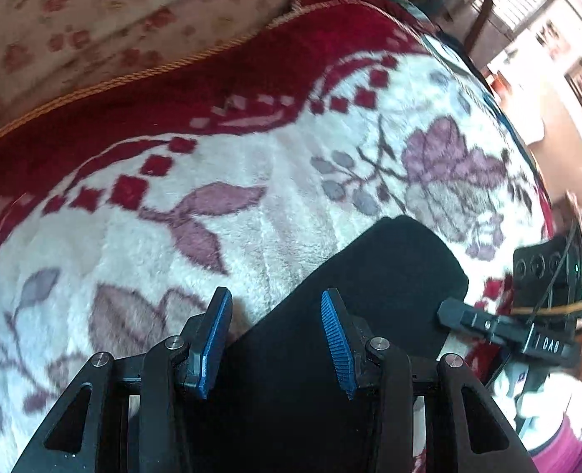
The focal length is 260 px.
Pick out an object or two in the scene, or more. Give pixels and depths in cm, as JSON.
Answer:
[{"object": "black pants", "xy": [363, 278], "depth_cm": 15.2}, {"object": "fleece blanket", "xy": [280, 179], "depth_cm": 19.4}]

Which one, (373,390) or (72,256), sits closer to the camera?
(373,390)

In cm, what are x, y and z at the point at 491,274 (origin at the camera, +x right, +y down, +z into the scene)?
(24.1, 4.5, 23.6)

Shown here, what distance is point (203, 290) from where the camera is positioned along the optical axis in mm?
130

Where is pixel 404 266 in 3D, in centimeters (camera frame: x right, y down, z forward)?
(7.8, 2.0, 16.2)

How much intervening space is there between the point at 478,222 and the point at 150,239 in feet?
1.045

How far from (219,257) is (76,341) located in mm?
95

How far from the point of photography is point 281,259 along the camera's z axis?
157mm

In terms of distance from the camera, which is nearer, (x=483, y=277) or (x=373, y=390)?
(x=373, y=390)

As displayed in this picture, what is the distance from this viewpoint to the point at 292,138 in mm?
231

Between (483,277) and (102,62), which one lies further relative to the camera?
(483,277)

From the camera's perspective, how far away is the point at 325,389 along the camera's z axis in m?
0.112

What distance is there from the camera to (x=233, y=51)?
0.242 m

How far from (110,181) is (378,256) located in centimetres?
18.9

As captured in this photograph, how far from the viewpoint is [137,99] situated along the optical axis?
0.185 m

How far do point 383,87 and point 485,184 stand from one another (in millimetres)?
164

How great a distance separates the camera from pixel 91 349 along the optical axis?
3.43 inches

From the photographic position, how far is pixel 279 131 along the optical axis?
229 mm
